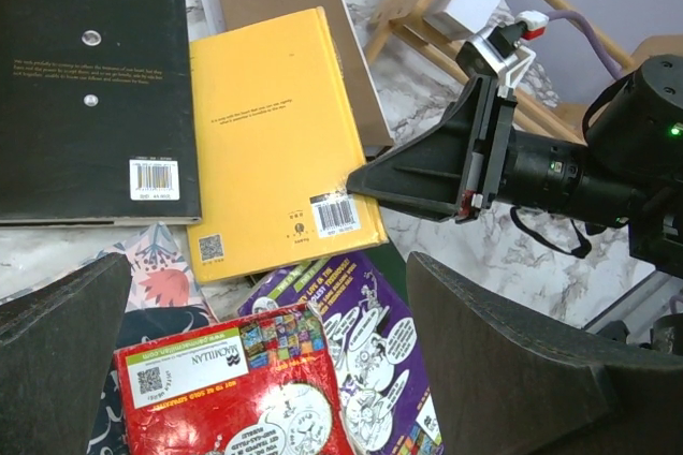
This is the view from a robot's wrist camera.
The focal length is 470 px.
Q1. For a vector drawn from the black book at 86,134 to the yellow book at 279,150 in image coordinates, does its horizontal component point right or left?
A1. right

Q2. If the frame were rotated by two half-turns, where would the yellow book at 279,150 sit relative to the black book at 86,134, left or right?
A2. right

Q3. Cutting away the image from the bottom up, is the purple cartoon-cover book at 339,283 gone before the yellow book at 279,150?
A3. yes

Q4. If pixel rows were numbered from the bottom of the photo upward, which of the black book at 86,134 or the purple cartoon-cover book at 339,283 would sit on a higher-numbered row?
A4. the black book

